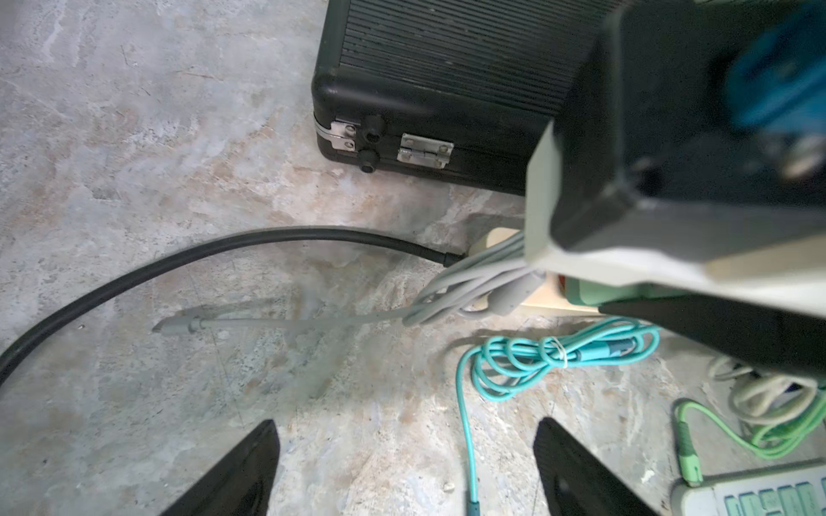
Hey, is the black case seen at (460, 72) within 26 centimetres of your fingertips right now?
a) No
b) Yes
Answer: b) Yes
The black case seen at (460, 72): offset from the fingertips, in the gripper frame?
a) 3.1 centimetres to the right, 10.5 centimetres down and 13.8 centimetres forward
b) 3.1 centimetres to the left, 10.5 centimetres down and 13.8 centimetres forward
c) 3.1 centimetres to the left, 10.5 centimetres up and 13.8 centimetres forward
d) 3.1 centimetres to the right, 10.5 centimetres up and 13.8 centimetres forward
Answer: d) 3.1 centimetres to the right, 10.5 centimetres up and 13.8 centimetres forward
